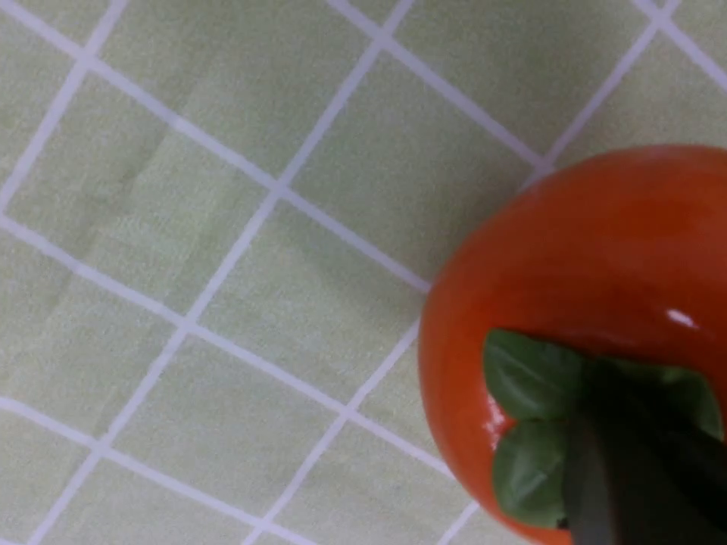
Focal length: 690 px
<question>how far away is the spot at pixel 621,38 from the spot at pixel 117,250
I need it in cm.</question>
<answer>roughly 12.1 cm</answer>
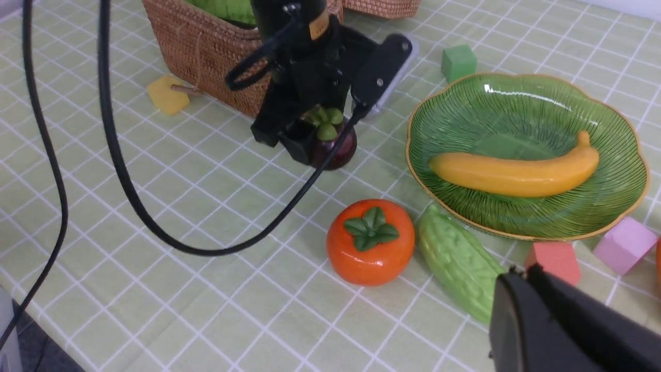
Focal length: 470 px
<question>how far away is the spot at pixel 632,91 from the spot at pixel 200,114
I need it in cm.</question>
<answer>roughly 57.1 cm</answer>
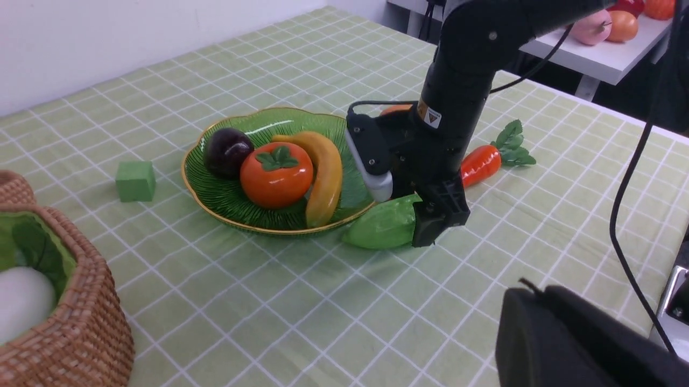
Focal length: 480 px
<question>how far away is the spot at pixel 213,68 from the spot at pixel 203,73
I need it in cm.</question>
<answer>roughly 2.7 cm</answer>
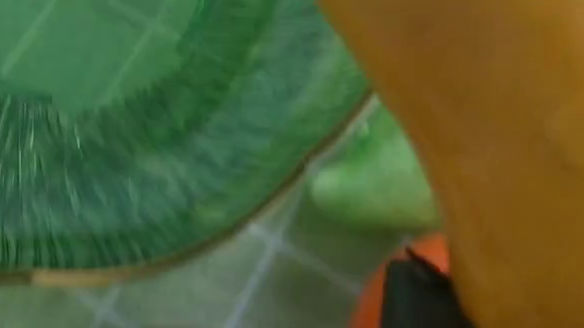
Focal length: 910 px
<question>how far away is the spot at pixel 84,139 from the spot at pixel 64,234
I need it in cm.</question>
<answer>roughly 4.2 cm</answer>
